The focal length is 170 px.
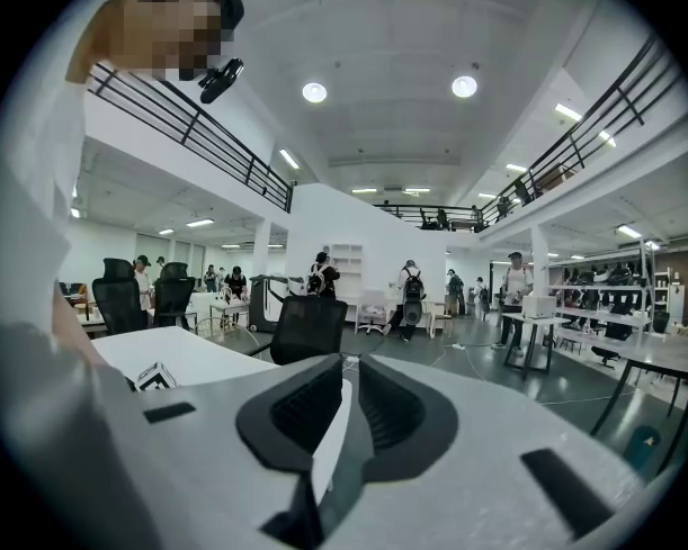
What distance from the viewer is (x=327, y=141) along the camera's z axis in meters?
5.393

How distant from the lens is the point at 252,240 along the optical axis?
6710mm

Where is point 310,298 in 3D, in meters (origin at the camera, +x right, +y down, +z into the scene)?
(-0.233, 0.163, 1.148)

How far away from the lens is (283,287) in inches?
128.13

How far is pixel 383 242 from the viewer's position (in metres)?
3.866

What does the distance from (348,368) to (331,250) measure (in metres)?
2.732

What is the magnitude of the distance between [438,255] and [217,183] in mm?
4898

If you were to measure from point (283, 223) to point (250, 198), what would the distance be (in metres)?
1.199

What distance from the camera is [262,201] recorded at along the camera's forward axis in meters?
3.664

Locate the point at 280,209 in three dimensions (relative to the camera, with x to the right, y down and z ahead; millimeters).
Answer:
(-1721, -1770, 4280)

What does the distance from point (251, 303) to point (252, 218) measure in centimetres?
247.5

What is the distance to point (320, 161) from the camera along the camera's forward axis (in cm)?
618.2

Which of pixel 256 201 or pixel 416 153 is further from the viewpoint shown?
pixel 416 153

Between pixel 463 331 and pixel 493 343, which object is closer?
pixel 493 343

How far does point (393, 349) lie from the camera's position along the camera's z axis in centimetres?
263.0

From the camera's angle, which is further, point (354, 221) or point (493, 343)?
point (354, 221)

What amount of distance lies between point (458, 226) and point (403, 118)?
4179 mm

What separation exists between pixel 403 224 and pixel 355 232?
1189 millimetres

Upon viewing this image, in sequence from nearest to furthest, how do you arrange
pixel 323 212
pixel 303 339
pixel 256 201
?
pixel 303 339 < pixel 256 201 < pixel 323 212

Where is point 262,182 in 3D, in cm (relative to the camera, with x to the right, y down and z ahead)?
(-220.0, -248.0, 398.6)

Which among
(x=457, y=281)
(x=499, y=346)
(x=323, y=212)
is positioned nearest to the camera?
(x=499, y=346)

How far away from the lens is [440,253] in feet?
11.922

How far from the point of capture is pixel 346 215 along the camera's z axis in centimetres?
409.3
